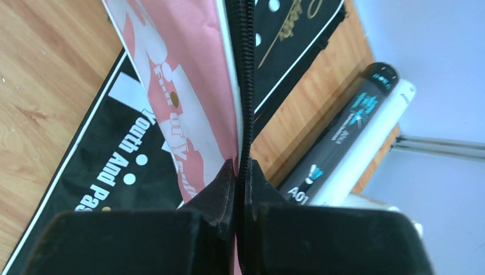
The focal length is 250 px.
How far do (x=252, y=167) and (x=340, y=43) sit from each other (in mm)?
426

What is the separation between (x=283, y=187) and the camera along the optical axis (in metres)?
0.360

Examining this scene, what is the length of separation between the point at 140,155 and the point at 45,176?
9.0 centimetres

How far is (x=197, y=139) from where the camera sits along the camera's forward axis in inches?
6.53

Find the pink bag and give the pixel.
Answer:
(183, 80)

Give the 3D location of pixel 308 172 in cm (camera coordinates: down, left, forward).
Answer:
(5.3, -10.2, 36.4)

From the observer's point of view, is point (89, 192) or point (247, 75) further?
point (89, 192)

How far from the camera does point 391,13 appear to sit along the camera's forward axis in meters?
0.460

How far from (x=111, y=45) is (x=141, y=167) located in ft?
0.443

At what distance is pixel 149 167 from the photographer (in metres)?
0.281

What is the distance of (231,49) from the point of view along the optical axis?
0.094 metres

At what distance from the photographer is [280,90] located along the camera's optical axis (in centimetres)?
38.1

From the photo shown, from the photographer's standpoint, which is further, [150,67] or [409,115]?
[409,115]

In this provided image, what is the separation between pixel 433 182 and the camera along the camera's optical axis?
1.788ft

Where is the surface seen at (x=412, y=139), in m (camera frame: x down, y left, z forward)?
(0.009, -0.451, 0.637)

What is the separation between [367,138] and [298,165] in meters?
0.140

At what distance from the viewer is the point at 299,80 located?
41.1 centimetres

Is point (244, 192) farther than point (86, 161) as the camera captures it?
No
